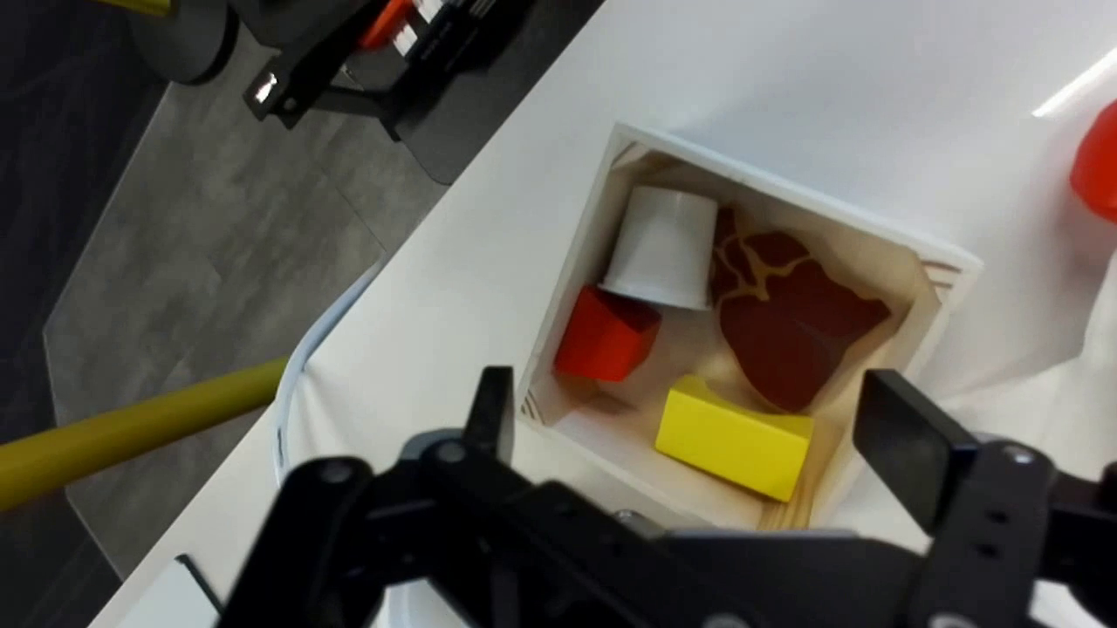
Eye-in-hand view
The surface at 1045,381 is 2.2cm above the table.
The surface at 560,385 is 4.1cm above the table.
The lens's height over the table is 29.7cm.
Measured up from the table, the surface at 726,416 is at 3.2cm.
